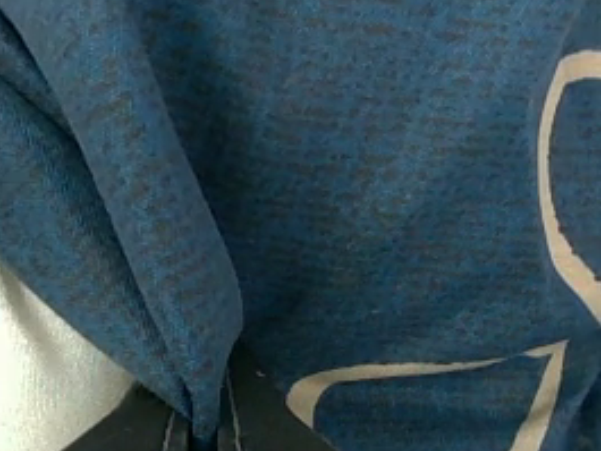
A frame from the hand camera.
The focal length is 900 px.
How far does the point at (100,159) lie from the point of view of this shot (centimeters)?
12.5
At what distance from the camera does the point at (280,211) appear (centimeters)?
14.3
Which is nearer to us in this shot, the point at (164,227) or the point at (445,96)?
point at (164,227)
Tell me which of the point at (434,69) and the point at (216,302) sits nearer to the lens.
point at (216,302)
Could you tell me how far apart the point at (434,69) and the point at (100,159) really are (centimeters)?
5.5
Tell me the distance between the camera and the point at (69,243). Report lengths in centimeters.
12.5
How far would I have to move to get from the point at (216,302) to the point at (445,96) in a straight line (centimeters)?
5.3
